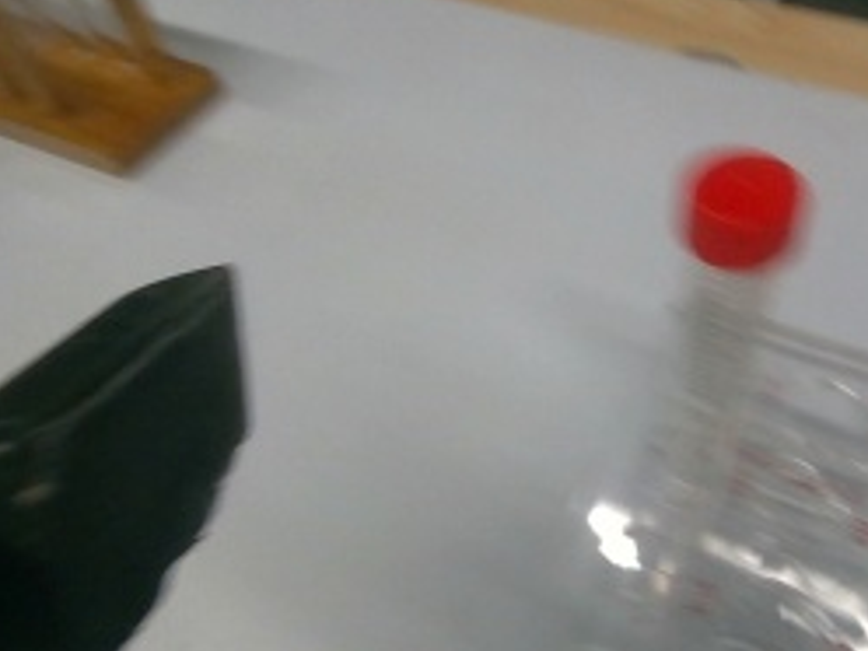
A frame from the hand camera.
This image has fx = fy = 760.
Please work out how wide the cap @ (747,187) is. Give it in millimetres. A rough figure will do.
18

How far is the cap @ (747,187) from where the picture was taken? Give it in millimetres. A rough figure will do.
129

